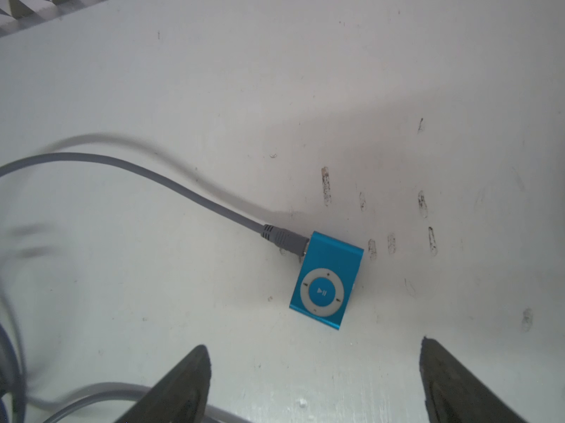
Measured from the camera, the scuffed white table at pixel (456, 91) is 130 mm away.
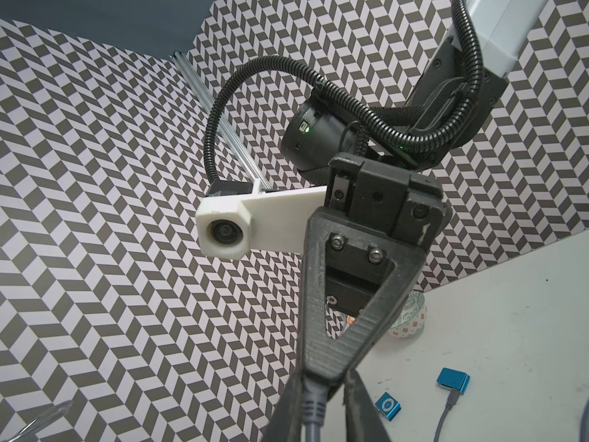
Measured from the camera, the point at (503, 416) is 265 mm away.
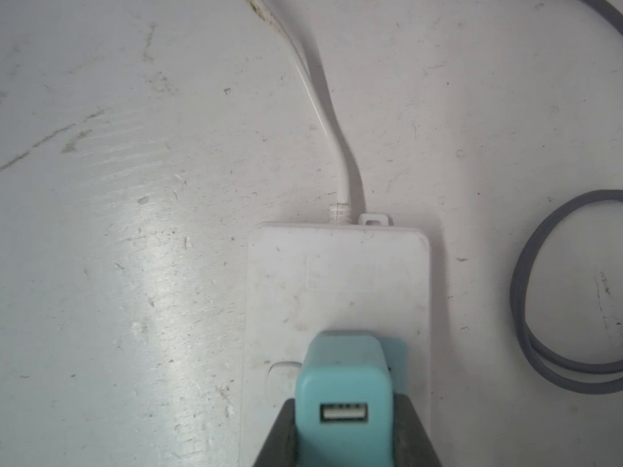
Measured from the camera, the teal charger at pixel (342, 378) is 76 mm away.
